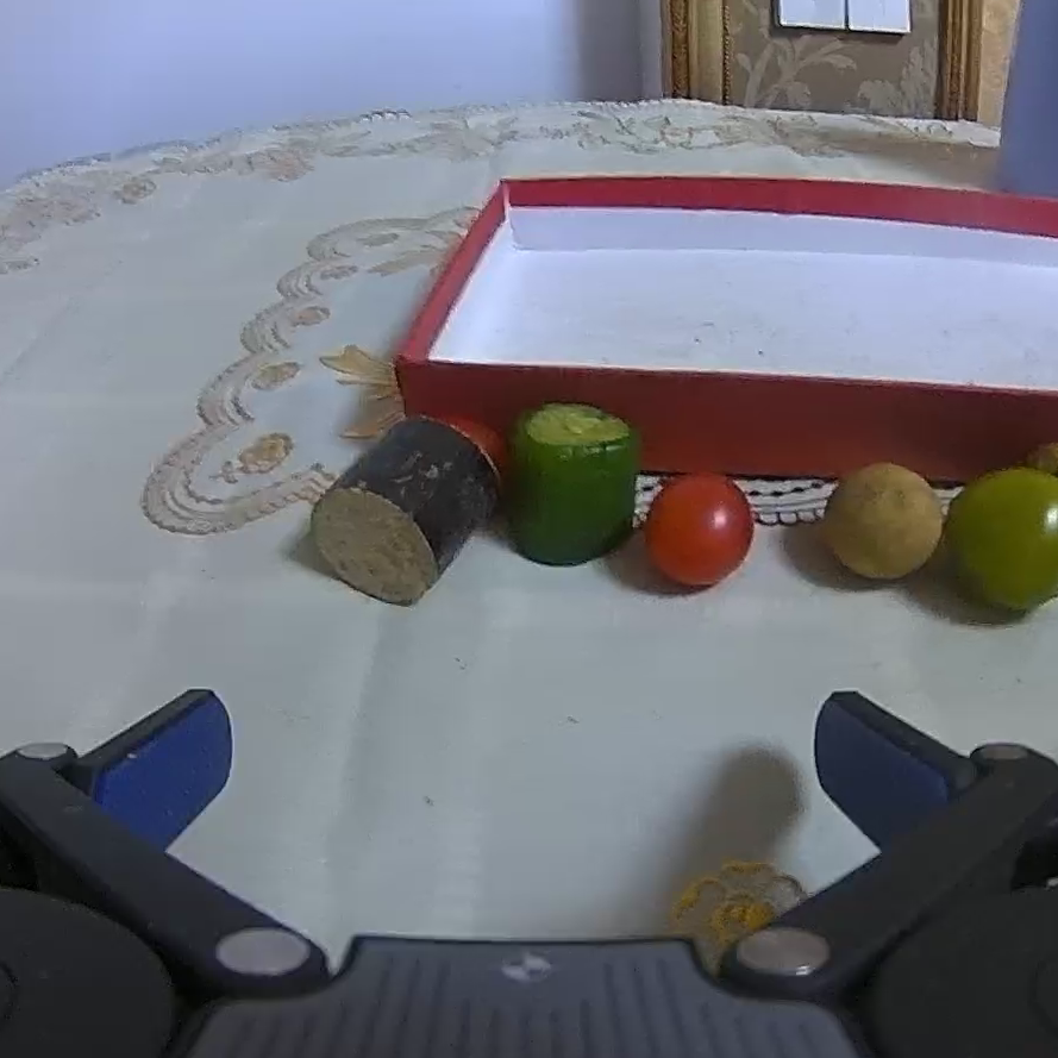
Given the green tomato at (1014,527) and the red tray at (770,329), the farther one from the lens is the red tray.
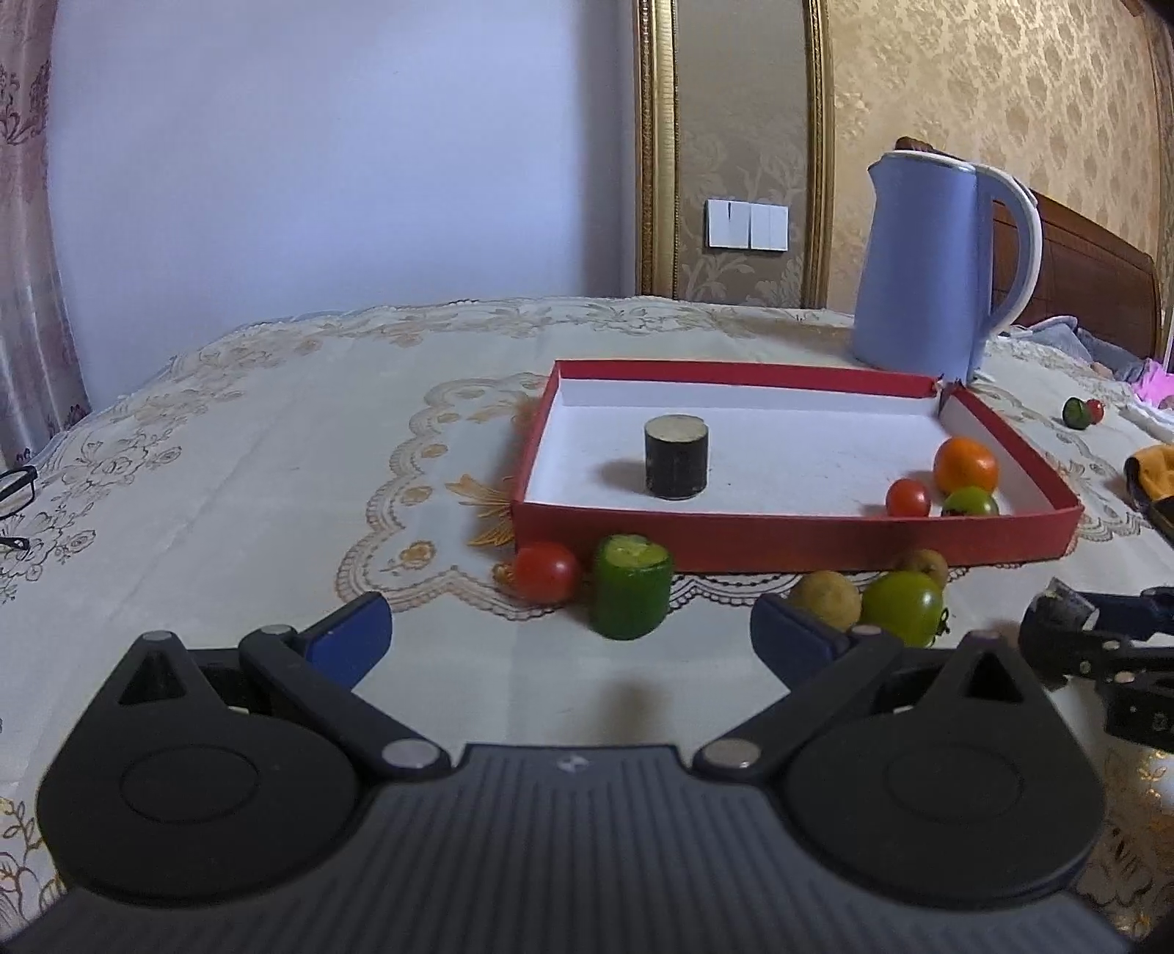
Given the blue kettle at (923,303) and the green fruit at (907,604), the farther one from the lens is the blue kettle.
